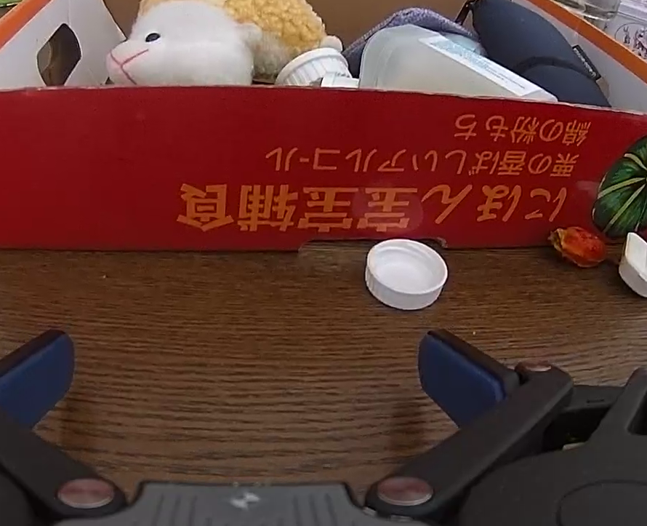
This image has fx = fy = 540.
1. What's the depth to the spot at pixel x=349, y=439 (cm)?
approx. 15.2 cm
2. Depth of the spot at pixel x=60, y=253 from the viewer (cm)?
approx. 19.2 cm
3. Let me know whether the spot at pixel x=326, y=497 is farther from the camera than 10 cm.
no
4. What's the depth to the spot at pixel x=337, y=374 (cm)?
approx. 16.9 cm
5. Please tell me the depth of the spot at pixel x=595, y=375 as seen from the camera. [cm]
approx. 17.7 cm
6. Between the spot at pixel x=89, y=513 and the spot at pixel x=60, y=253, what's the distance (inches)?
approx. 6.3 in
